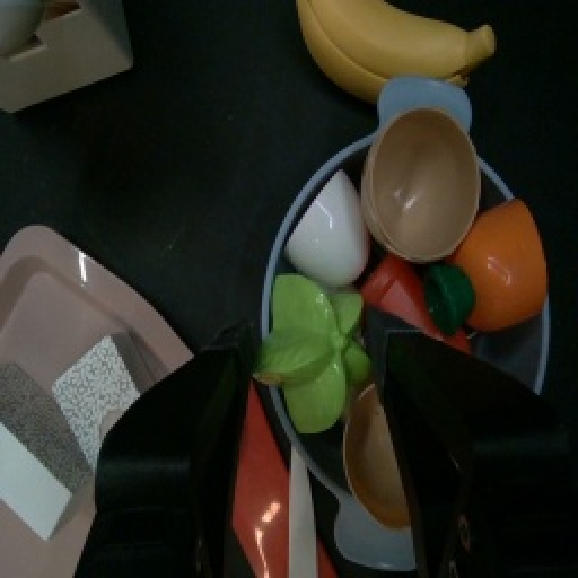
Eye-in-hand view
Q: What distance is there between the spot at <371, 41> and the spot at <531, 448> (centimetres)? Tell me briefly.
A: 13.9 cm
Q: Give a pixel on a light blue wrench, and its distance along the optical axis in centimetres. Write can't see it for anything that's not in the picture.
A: can't see it
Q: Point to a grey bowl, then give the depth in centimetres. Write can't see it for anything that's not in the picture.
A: <423, 91>, 13.4 cm
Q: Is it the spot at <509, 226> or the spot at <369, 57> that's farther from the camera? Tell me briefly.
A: Farther: the spot at <369, 57>
